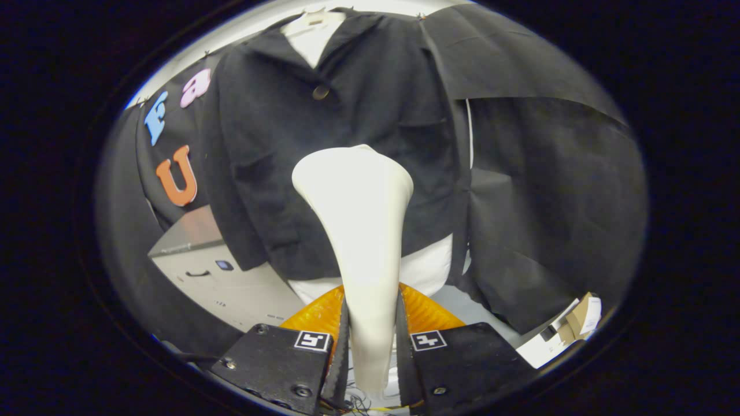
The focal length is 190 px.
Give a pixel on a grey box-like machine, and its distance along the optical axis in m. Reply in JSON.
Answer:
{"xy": [231, 283], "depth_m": 0.304}

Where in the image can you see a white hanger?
(312,17)

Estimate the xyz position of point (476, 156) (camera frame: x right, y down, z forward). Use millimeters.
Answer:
(487, -295, 771)

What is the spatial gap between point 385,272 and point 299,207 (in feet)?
0.563

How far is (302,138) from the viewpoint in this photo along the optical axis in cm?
21.4

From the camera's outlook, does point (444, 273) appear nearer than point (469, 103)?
Yes

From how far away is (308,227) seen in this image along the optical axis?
24.4 centimetres

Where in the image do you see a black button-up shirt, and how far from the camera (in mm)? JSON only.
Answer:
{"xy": [277, 133], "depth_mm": 202}

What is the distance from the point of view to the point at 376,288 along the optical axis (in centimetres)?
11.0

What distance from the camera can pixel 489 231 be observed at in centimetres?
80.2

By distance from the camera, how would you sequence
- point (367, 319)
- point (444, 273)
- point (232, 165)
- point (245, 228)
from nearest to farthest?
point (367, 319) < point (232, 165) < point (245, 228) < point (444, 273)

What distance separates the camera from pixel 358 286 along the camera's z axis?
0.110 meters

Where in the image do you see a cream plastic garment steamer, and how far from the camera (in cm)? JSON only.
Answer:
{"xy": [361, 231], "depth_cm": 12.1}

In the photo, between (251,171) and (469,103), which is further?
(469,103)

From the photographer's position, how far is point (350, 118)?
0.222 meters

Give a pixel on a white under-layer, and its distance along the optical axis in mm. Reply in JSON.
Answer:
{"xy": [428, 271], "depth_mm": 313}

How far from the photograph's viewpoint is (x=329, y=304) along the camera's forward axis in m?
0.103

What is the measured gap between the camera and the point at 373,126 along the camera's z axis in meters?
0.231

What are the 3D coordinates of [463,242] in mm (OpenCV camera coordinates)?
(496, 207, 946)

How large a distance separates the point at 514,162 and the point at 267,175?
2.699ft

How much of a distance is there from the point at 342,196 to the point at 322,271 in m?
0.187

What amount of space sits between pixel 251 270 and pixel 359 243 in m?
0.332
